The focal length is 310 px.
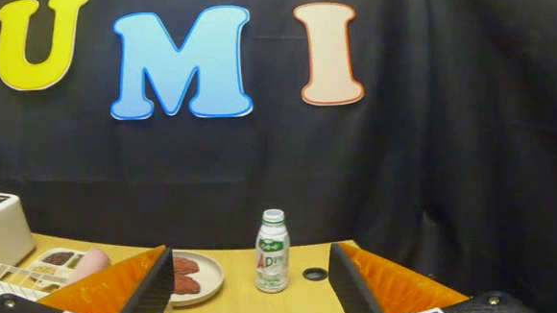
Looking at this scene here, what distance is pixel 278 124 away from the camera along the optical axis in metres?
0.746

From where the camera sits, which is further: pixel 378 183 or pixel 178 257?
pixel 378 183

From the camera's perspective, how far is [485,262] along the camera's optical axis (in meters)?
0.629

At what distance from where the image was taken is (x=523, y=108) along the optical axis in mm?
534

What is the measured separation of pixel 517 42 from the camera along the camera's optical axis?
51.5 cm

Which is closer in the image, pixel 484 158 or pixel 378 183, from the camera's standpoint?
pixel 484 158

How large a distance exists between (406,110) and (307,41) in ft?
1.160

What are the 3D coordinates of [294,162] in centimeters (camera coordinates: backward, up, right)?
(-77.1, -1.8, 3.9)

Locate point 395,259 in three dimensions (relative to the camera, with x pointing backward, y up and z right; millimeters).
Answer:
(-926, -390, 379)

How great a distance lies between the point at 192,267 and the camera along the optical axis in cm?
62.0

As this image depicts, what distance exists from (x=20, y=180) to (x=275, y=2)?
34.50 inches

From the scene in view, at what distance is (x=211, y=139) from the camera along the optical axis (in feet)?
2.371

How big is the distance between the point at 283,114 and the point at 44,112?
2.015ft

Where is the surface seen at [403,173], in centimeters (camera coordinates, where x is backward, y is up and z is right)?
(-86.6, -6.2, 36.4)

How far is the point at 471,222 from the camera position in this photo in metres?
0.702

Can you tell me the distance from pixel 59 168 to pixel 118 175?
17.2cm

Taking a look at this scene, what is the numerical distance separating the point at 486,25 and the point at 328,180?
615mm

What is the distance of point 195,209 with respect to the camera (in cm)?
74.6

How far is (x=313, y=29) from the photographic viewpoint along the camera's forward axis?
720mm

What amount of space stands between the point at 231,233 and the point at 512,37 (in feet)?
2.868

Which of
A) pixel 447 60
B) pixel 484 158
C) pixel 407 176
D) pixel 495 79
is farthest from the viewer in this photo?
pixel 407 176

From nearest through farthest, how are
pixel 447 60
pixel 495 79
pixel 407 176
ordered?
pixel 495 79, pixel 447 60, pixel 407 176
